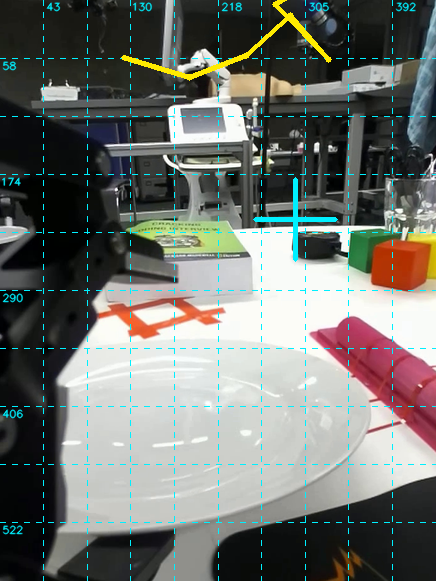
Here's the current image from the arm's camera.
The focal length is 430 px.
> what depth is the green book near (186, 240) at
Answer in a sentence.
The z-distance from the camera to the green book near (186, 240) is 24.4 inches.
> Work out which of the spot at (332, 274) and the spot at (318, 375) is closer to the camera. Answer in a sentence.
Of the spot at (318, 375) and the spot at (332, 274), the one nearer the lens is the spot at (318, 375).
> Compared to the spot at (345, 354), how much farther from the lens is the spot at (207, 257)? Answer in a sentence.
The front-to-back separation from the spot at (345, 354) back to the spot at (207, 257) is 6.7 inches.
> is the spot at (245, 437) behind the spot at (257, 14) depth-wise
nope
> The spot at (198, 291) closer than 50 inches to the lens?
yep
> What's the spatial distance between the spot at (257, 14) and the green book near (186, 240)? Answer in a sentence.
The distance from the spot at (257, 14) to the green book near (186, 240) is 224.6 inches.
